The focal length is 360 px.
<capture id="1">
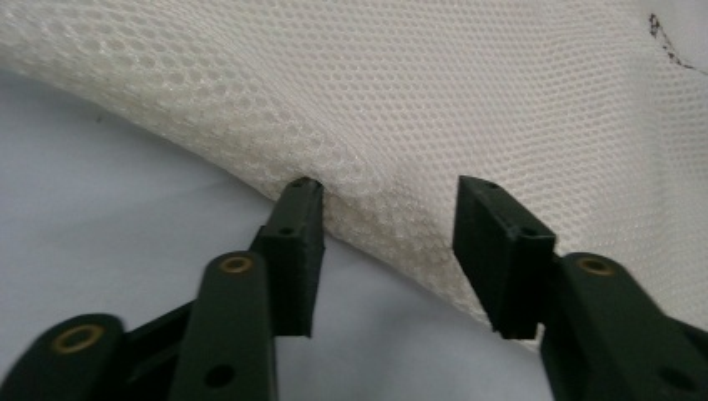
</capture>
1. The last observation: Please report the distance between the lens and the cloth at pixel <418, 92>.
roughly 143 mm
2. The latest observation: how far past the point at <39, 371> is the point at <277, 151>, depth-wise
roughly 48 mm
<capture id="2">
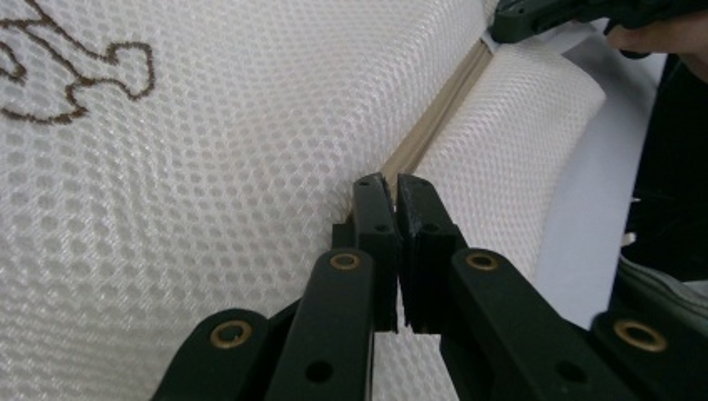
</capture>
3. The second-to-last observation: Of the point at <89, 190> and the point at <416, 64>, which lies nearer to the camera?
the point at <89, 190>
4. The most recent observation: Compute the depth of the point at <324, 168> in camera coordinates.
roughly 113 mm
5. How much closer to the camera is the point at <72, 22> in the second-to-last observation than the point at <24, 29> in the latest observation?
21 mm
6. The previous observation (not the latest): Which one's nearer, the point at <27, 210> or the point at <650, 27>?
the point at <27, 210>
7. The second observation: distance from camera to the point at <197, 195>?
roughly 103 mm
